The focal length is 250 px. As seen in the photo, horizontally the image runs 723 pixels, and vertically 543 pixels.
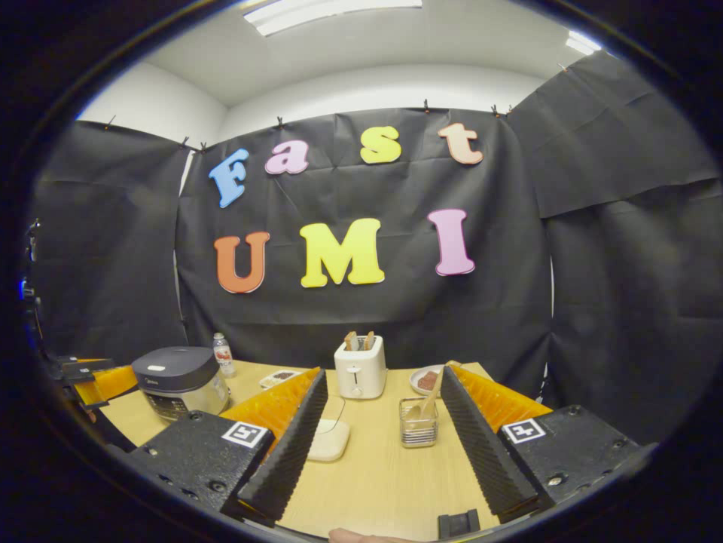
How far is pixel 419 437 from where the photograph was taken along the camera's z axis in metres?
0.37

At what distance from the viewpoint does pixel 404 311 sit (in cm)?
91.7

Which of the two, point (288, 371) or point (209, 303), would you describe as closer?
point (288, 371)

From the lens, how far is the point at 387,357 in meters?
0.92

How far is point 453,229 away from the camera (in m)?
0.91

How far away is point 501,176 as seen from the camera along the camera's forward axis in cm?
89.0

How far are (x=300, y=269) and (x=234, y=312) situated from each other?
0.40m

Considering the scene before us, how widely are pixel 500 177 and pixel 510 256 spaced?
0.41m

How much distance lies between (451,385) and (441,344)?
0.85 m

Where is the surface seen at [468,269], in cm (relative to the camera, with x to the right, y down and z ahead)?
(41.7, -1.0, 88.8)

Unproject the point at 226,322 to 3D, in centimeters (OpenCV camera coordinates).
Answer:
(-64.9, 27.0, 101.0)

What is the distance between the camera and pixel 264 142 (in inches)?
42.48

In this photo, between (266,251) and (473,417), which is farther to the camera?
(266,251)

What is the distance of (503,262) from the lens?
2.864ft

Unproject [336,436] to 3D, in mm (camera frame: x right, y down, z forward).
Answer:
(-58, 383, 391)

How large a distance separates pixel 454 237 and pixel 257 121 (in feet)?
6.41

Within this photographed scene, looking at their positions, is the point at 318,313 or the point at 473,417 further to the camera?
the point at 318,313

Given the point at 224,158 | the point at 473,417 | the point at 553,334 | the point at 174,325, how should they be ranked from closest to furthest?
the point at 473,417 < the point at 553,334 < the point at 174,325 < the point at 224,158

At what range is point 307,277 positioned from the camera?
3.275ft

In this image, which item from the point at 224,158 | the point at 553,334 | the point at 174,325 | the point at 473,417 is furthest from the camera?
the point at 224,158

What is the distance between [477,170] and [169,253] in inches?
61.72

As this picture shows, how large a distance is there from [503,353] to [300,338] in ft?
2.85

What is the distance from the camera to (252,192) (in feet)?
3.48
